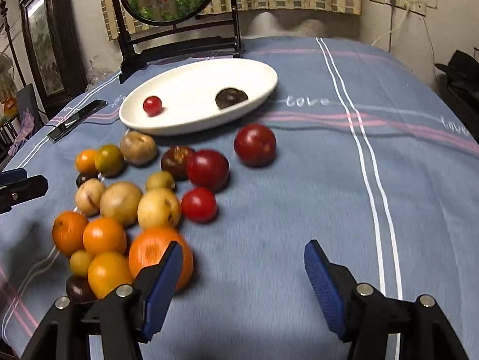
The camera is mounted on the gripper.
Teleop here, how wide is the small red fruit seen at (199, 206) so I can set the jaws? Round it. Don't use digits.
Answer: One inch.
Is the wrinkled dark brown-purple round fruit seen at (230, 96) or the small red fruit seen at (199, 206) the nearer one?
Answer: The small red fruit.
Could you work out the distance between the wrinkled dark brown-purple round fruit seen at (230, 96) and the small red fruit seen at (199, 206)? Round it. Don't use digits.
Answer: Seven inches.
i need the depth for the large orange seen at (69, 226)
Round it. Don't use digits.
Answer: Six inches.
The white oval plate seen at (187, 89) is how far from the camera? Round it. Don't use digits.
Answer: Fifteen inches.
